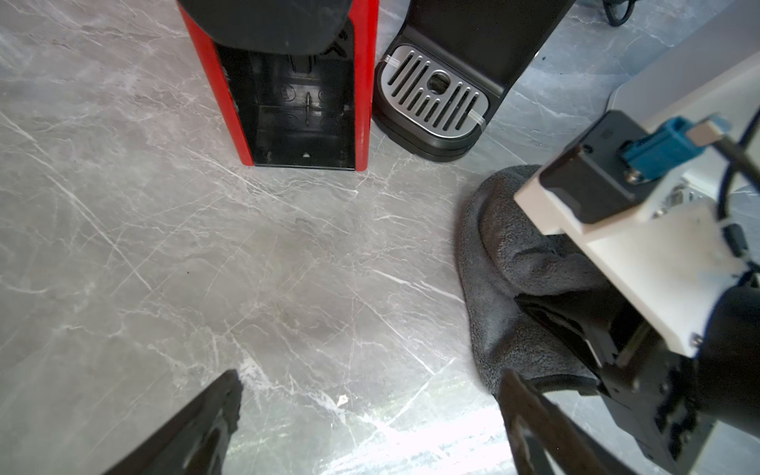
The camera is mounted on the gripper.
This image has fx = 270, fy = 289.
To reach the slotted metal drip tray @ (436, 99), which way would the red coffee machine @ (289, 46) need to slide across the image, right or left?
Right
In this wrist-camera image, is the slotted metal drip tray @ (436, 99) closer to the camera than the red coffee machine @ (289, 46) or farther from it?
Farther
